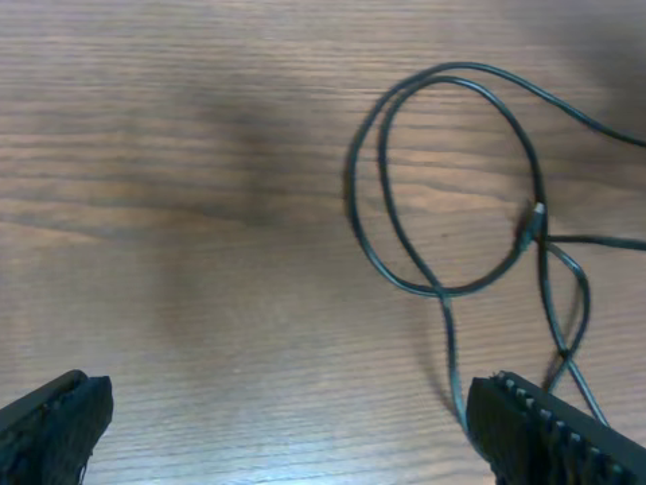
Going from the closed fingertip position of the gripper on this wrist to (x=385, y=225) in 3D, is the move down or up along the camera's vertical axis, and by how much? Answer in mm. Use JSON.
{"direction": "up", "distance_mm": 45}

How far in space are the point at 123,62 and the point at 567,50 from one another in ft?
1.09

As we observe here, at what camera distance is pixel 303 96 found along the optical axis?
297 millimetres

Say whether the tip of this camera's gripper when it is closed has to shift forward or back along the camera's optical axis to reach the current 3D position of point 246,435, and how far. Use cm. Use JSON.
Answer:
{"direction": "forward", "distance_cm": 14.0}

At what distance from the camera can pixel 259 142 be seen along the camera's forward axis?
28.1cm

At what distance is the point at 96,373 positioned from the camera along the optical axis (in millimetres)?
226

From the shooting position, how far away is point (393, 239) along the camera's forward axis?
0.28m

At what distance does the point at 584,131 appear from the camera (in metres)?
0.34

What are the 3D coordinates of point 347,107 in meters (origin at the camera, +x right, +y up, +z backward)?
(0.017, 0.093, -0.302)

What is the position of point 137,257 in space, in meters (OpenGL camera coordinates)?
(-0.107, -0.009, -0.247)

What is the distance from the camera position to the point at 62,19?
276mm

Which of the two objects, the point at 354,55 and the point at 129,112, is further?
the point at 354,55

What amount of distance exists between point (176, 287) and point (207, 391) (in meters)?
0.06

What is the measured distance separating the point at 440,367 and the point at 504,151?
158mm

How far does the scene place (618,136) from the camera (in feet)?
1.12

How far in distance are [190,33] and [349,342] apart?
0.23m

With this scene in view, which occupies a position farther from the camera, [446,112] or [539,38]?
[539,38]

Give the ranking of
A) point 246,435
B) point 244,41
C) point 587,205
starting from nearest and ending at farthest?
point 246,435 → point 244,41 → point 587,205

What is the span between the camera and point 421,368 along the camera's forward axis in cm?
26.4

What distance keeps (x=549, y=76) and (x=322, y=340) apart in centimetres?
26.8

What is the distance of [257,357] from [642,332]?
25.4 centimetres

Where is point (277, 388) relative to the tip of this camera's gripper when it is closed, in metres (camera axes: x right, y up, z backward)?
(-0.018, -0.048, -0.149)

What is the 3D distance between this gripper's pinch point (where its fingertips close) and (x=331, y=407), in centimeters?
16.4

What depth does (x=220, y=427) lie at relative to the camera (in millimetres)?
233

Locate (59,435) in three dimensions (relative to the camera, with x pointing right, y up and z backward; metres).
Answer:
(-0.048, -0.036, -0.076)

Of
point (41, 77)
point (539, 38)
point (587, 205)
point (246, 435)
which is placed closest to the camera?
point (246, 435)

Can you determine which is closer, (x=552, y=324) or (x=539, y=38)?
(x=552, y=324)
